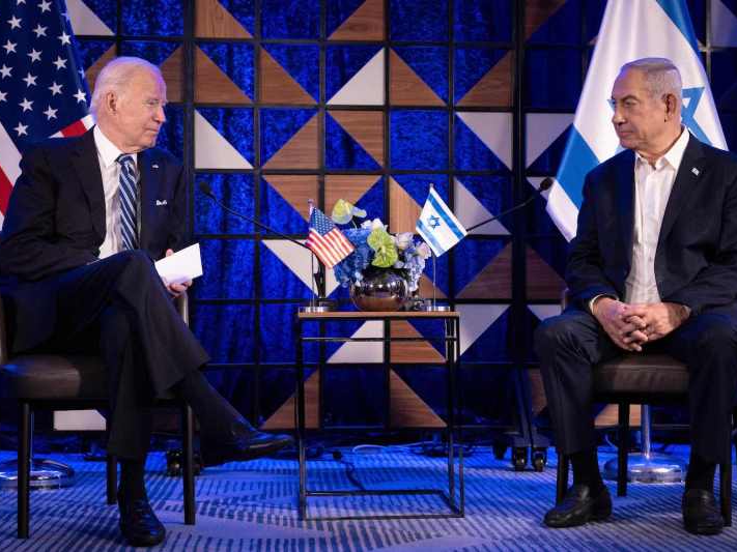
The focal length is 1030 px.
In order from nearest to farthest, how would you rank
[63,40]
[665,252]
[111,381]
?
[111,381]
[665,252]
[63,40]

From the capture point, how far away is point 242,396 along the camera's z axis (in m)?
5.19

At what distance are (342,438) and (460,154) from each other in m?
1.57

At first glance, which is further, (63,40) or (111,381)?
(63,40)

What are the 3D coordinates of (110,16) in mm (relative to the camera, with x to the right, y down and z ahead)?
(-1281, -1291, 5143)

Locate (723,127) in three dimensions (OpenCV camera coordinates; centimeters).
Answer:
(185, -77, 535)

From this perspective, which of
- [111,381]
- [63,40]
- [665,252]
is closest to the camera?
[111,381]

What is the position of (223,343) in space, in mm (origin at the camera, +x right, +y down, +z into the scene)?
(-727, 338, 5186)

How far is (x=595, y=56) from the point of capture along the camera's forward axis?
16.0ft

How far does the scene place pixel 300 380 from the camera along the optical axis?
361 cm

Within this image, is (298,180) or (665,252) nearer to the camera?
(665,252)

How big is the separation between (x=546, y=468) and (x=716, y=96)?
220 cm

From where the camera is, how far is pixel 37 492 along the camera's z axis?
155 inches

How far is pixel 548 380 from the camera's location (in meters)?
3.34

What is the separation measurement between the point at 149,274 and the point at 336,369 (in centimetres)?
229

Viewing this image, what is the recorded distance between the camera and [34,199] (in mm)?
3498

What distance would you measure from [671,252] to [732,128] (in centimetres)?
206

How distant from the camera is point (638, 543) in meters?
2.96

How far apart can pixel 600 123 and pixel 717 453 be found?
210 centimetres

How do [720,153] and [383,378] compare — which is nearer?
[720,153]

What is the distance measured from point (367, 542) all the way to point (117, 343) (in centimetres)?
94

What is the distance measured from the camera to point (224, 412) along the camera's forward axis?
3027mm

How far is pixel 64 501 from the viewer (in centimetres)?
371
